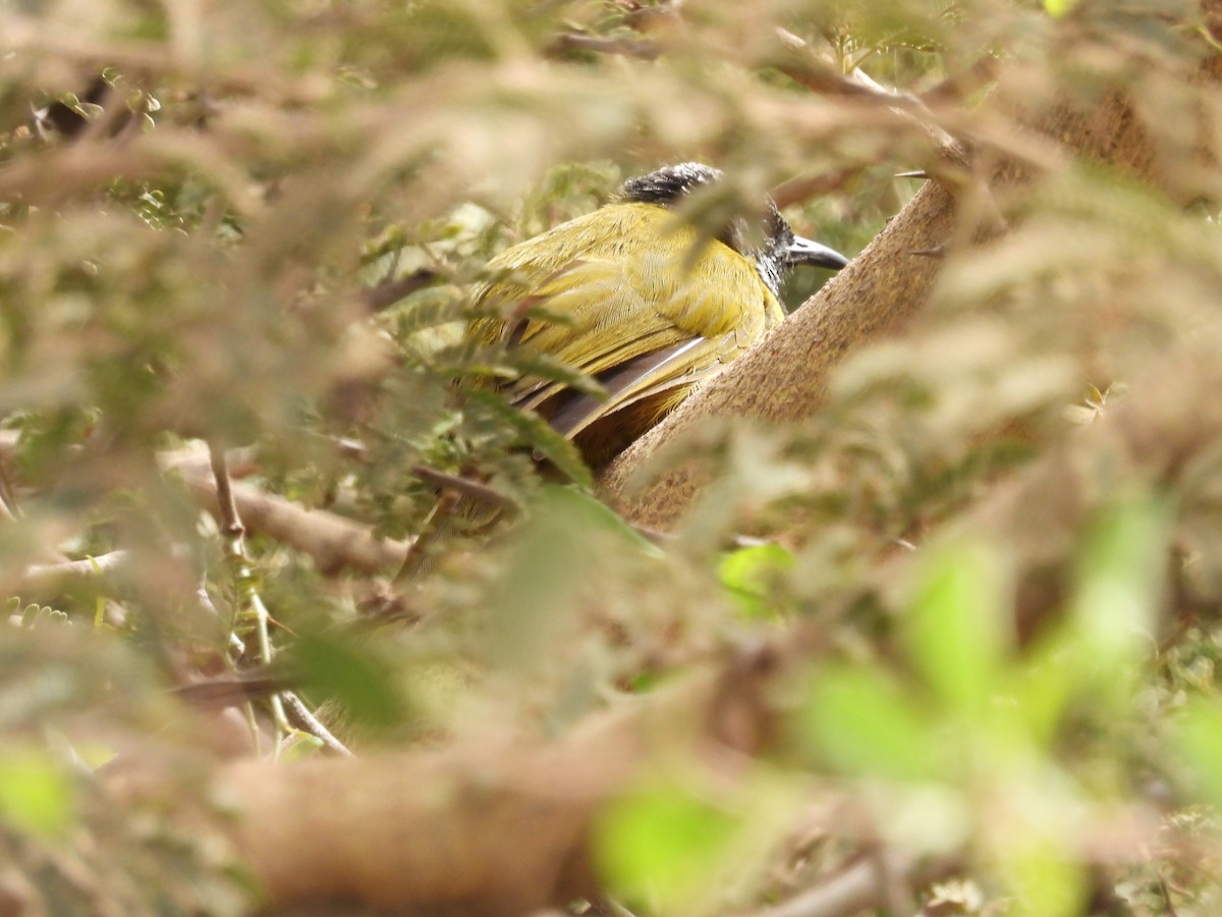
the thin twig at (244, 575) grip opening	0.4 cm
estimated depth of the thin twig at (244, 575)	49.4 cm
